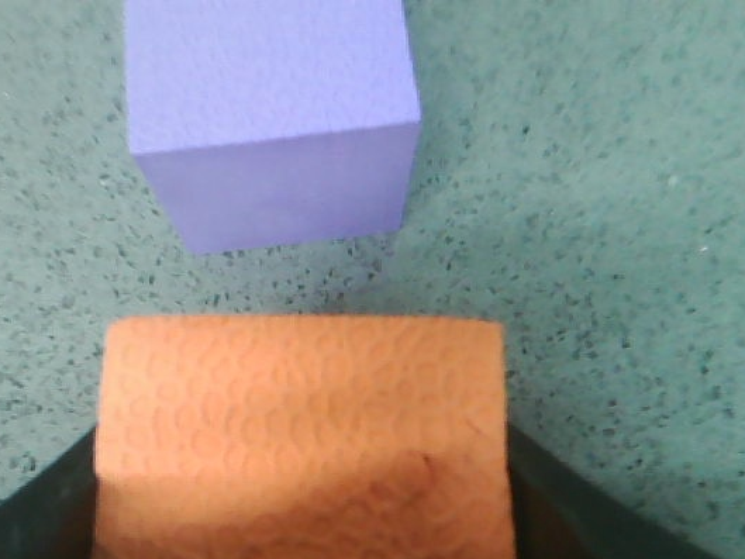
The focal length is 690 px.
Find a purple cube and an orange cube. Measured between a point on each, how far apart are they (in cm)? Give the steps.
Purple cube: at (268, 114), depth ≈ 13.8 cm
Orange cube: at (302, 480), depth ≈ 9.4 cm
Gap in the image plane ≈ 6.2 cm
Depth gap = 13.8 − 9.4 = 4.4 cm
Distance = √(gap in the image plane² + depth gap²) = √(6.2² + 4.4²) = 7.6 cm
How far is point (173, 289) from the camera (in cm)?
19.3
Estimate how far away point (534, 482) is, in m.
0.089
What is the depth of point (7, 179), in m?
0.207
